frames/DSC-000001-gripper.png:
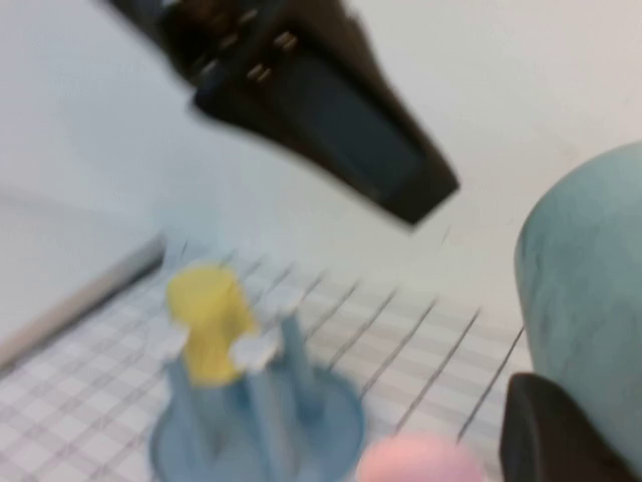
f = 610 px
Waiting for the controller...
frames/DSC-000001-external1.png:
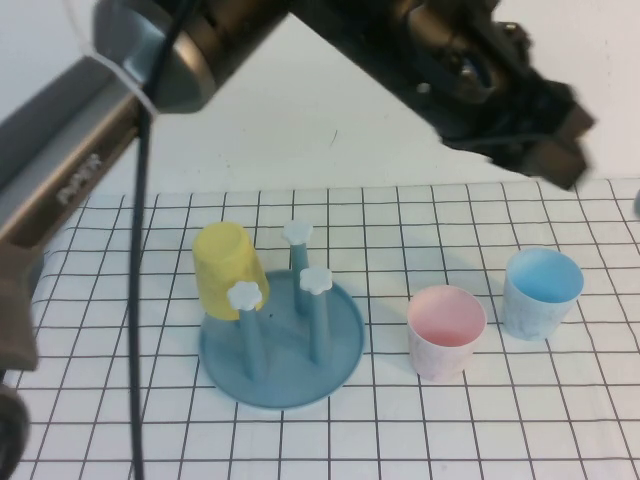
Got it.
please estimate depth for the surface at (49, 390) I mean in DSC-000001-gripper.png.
It's roughly 0.615m from the lens.

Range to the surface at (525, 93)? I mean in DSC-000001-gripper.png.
0.490m or so.

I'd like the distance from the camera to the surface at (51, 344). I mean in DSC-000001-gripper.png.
0.679m, roughly.

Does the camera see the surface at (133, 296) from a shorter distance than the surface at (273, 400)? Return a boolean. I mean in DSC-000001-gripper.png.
False

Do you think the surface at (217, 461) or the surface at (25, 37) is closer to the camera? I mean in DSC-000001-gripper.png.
It's the surface at (217, 461).

